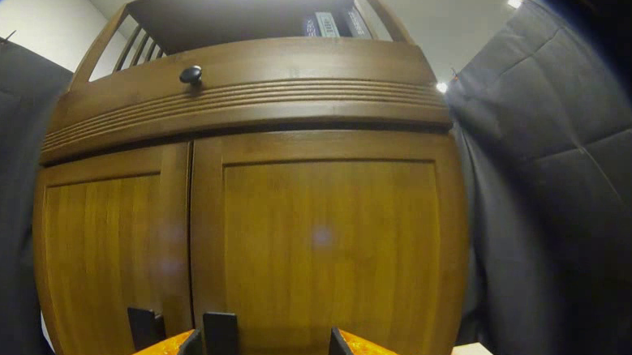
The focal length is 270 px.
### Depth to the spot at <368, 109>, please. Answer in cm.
Around 26.2cm.

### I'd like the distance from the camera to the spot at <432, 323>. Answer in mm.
Around 207mm.

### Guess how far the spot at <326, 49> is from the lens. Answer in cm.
Around 29.4cm.

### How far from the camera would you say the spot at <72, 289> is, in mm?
Around 197mm.

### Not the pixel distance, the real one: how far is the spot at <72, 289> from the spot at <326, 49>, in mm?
Around 488mm.

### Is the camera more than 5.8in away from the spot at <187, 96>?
Yes.

